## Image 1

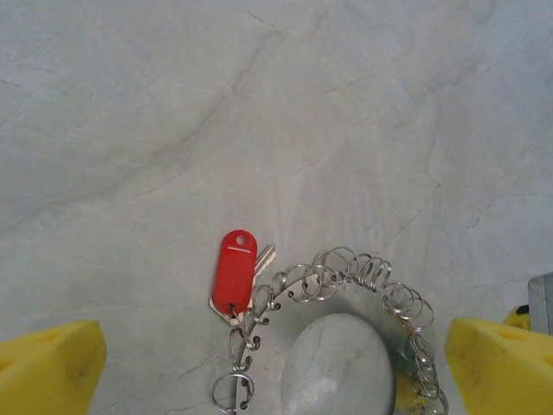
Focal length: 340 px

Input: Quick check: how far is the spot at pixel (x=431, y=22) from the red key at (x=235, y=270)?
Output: About 0.327 metres.
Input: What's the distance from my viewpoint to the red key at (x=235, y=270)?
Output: About 0.197 metres.
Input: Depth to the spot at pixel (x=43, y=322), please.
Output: About 0.155 metres.
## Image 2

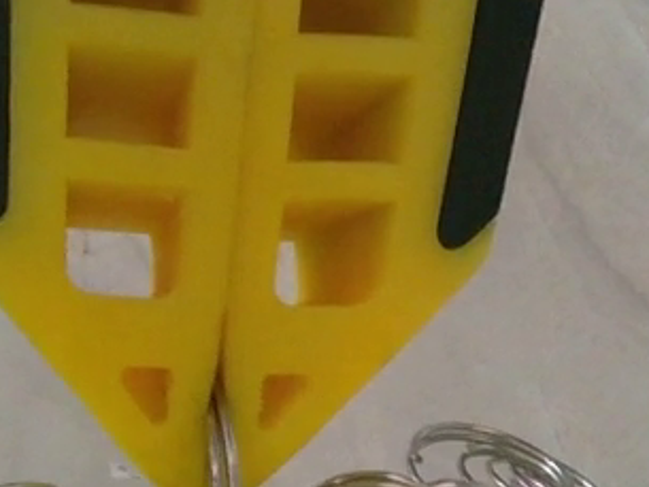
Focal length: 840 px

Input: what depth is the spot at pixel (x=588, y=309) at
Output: About 0.363 metres.
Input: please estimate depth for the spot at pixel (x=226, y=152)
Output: About 0.075 metres.
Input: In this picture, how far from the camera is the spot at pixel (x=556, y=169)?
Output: About 0.395 metres.
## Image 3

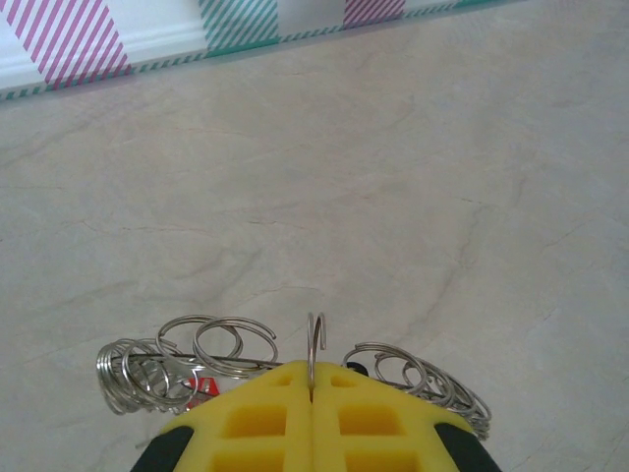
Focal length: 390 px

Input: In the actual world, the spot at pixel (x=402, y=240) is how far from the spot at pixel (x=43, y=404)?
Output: About 0.280 metres.
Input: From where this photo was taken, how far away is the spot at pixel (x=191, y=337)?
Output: About 0.272 metres.
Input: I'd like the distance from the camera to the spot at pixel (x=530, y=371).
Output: About 0.272 metres.
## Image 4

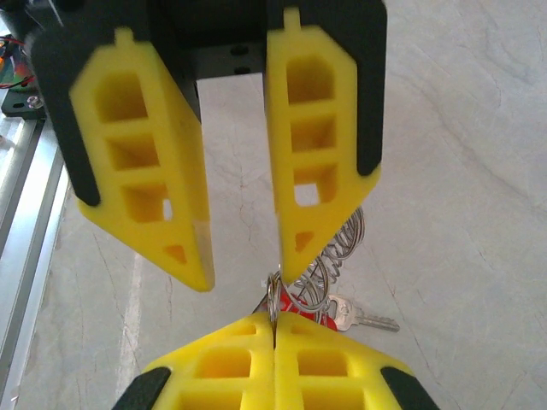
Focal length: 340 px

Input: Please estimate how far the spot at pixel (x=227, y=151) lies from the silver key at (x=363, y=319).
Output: About 0.182 metres.
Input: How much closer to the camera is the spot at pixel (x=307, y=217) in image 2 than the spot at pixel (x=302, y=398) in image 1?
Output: 0.117 metres.
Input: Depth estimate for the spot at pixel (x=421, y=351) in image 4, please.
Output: About 0.223 metres.
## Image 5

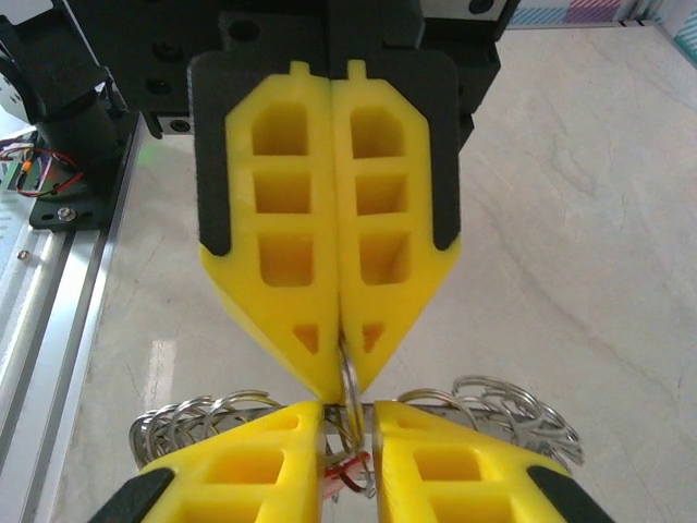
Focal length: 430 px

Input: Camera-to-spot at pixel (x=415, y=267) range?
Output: About 0.083 metres.
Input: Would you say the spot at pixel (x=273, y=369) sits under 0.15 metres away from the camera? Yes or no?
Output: No.
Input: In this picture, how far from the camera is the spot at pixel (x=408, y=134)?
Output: About 0.083 metres.
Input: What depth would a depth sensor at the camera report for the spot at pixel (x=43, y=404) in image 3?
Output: About 0.246 metres.
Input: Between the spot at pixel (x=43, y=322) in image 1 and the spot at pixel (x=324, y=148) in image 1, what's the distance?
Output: About 0.197 metres.
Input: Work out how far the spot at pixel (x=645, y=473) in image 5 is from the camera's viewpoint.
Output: About 0.288 metres.
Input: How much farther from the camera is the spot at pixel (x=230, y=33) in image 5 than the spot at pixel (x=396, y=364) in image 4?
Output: 0.022 metres.
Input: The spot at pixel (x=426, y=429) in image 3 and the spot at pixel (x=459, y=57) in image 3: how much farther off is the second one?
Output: About 0.388 metres.
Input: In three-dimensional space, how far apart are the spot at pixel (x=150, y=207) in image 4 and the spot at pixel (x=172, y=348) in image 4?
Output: About 0.171 metres.
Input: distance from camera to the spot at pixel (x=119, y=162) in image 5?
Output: About 0.427 metres.
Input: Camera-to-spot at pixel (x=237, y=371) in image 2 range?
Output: About 0.081 metres.
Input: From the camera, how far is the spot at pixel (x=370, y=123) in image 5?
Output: About 0.085 metres.
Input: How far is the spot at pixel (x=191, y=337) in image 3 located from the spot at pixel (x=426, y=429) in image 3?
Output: About 0.237 metres.
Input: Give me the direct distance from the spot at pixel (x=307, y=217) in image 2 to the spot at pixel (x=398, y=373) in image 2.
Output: About 0.254 metres.
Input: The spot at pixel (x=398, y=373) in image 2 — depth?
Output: About 0.331 metres.
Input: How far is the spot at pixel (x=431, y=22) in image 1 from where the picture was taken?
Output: About 0.349 metres.
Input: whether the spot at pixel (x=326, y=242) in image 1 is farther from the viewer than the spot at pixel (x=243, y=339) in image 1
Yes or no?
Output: Yes.
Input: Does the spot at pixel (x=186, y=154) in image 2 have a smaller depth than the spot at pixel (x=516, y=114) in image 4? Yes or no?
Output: Yes.
